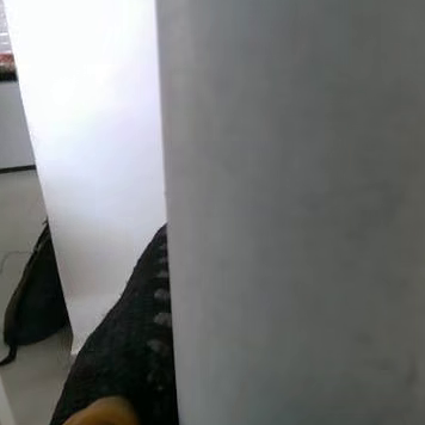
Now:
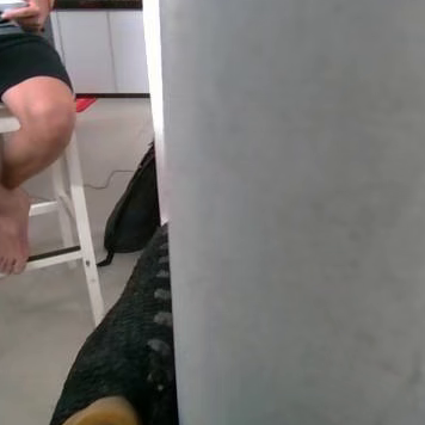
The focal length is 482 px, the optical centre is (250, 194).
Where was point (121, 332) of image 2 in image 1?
on the gripper
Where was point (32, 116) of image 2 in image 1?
out of view
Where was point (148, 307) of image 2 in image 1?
on the gripper
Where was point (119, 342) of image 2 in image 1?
on the gripper
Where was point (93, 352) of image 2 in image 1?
on the gripper
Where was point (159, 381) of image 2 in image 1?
on the gripper
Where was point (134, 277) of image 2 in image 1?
on the gripper
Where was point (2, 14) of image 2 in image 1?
out of view
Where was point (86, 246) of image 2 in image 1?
out of view
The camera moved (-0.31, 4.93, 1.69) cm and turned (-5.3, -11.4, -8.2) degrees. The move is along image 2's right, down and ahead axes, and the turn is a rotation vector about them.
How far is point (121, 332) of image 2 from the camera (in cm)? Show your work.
Same point in image 1: it moves with the camera, so can't triangulate
Depth ≈ 6.5 cm
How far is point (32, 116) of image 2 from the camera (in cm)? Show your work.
Same point in image 1: out of view, so can't triangulate
Depth ≈ 104.9 cm
